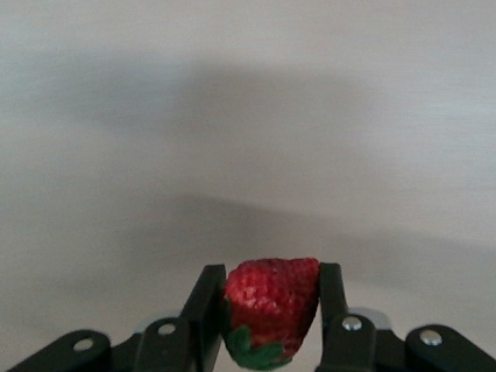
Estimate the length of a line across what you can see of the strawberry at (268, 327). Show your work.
True size ≈ 3.3 cm
Edge pixels: (267, 371), (272, 260)
Size in the image = √((272 - 267)² + (371 - 260)²) = 111 px
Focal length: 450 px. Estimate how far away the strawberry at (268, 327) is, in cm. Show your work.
Distance from the camera = focal length · true size / size in the image = 450 · 3.3 / 111 = 13.4 cm
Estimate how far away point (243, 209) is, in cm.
22.6
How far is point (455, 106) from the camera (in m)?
0.217
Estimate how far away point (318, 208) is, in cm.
22.4
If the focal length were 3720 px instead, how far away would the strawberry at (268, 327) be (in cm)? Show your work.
Distance from the camera = focal length · true size / size in the image = 3720 · 3.3 / 111 = 110.6 cm
